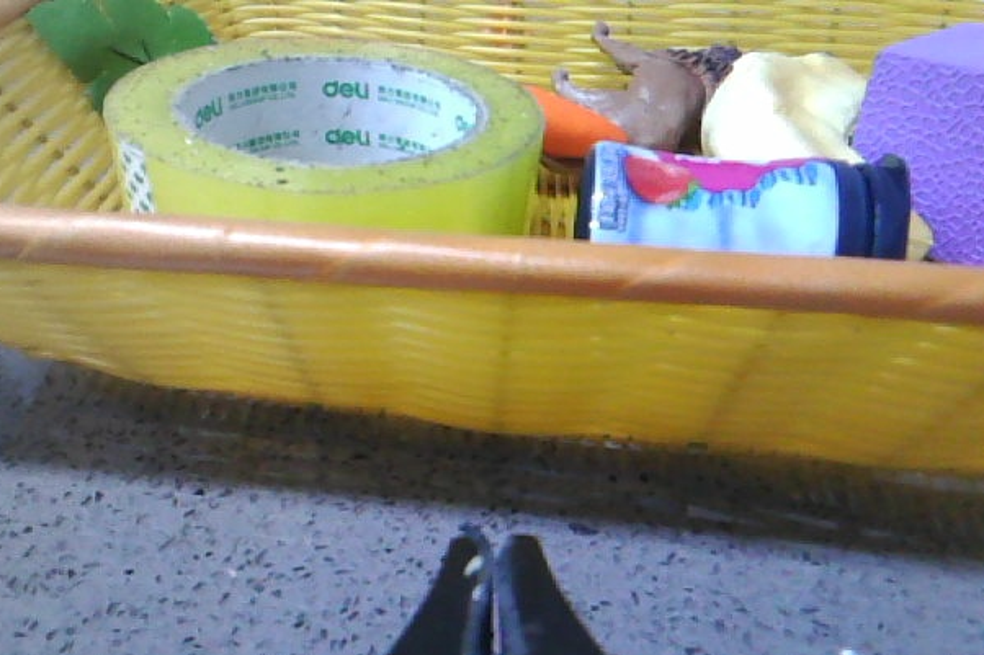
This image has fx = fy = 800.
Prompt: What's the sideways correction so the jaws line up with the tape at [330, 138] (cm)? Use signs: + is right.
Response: -5.0

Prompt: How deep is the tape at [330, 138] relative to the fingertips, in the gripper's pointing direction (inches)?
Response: 6.6

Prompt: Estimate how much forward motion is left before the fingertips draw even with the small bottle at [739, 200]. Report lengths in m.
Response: 0.102

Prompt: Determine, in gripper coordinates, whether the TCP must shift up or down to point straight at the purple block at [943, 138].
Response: up

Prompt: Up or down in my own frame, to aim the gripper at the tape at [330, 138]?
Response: up

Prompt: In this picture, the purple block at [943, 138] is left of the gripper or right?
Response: right

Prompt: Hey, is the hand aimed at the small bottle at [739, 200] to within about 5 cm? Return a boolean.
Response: false

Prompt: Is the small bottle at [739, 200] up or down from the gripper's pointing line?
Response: up

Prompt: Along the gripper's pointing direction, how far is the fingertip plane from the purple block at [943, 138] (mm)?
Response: 155

